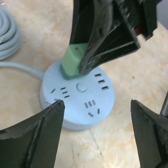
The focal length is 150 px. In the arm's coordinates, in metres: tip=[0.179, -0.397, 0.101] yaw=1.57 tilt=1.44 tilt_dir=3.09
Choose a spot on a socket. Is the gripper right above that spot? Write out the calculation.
Socket: at (77, 101)
Going straight down, the gripper lands at: (79, 120)
Gap right in the picture ≈ -0.006 m
Gap up in the picture ≈ 0.024 m
Picture right, in the arm's axes = (cos(yaw), sin(yaw)) = (cos(1.57), sin(1.57)) = (0.001, 1.000)
Picture up, in the arm's axes = (-sin(yaw), cos(yaw)) = (-1.000, 0.001)
Move = gap right × picture right + gap up × picture up = -0.006 × (0.001, 1.000) + 0.024 × (-1.000, 0.001) = (-0.024, -0.006) m
New position = tip + move = (0.179, -0.397) + (-0.024, -0.006) = (0.155, -0.403) m
Distance to move = √((-0.024)² + (-0.006)²) = 0.025 m
Lined up (within 0.02 m)? 0.025 ≥ 0.02, so no
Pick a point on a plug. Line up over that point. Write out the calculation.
Plug: at (73, 63)
Going straight down, the gripper lands at: (79, 120)
Gap right in the picture ≈ -0.025 m
Gap up in the picture ≈ 0.054 m
Picture right, in the arm's axes = (cos(yaw), sin(yaw)) = (cos(1.57), sin(1.57)) = (0.001, 1.000)
Picture up, in the arm's axes = (-sin(yaw), cos(yaw)) = (-1.000, 0.001)
Move = gap right × picture right + gap up × picture up = -0.025 × (0.001, 1.000) + 0.054 × (-1.000, 0.001) = (-0.054, -0.025) m
New position = tip + move = (0.179, -0.397) + (-0.054, -0.025) = (0.125, -0.422) m
Distance to move = √((-0.054)² + (-0.025)²) = 0.060 m
Already lined up (within 0.02 m)? 0.060 ≥ 0.02, so no
